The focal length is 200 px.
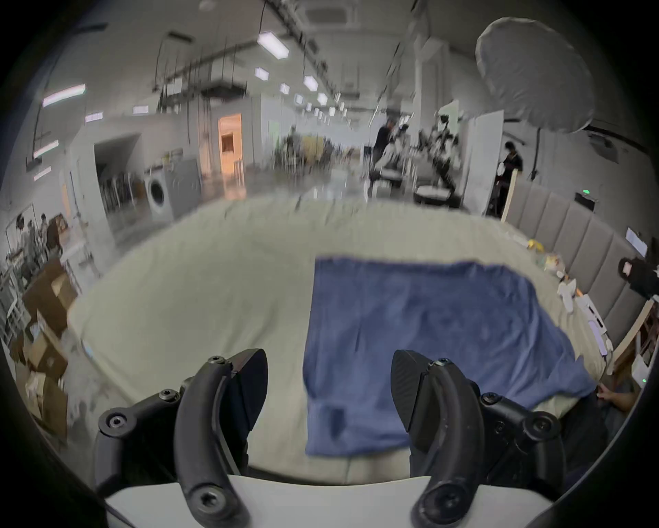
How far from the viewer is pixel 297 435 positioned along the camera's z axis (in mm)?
179

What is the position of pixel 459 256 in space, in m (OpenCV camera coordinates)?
(0.432, -0.028, 0.558)

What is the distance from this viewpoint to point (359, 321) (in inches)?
13.07

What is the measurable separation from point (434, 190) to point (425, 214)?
203.9cm

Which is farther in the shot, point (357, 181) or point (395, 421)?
point (357, 181)

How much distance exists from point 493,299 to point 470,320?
12.7 cm

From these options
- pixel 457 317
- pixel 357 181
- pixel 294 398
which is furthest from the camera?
pixel 357 181

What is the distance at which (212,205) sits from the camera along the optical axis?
965 millimetres

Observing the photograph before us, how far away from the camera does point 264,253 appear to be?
525 mm

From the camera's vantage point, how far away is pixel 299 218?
2.504 ft

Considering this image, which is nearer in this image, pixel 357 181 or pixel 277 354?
pixel 277 354

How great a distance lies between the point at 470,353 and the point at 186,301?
57.4cm

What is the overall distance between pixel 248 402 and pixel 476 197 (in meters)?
3.60

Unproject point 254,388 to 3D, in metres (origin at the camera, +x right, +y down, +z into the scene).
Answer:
(-0.041, 0.067, 0.087)

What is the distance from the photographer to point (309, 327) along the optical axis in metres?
0.32

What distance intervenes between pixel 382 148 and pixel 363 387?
15.242 ft

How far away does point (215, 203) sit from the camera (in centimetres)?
99.4

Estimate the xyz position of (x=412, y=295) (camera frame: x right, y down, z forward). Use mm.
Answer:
(176, 66, 389)

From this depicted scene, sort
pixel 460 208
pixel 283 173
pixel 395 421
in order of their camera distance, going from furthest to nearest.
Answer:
pixel 283 173 > pixel 460 208 > pixel 395 421

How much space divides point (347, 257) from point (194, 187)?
8.625ft

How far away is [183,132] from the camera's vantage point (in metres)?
4.55

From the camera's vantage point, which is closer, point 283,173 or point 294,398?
point 294,398

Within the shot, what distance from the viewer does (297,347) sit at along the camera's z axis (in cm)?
28.9
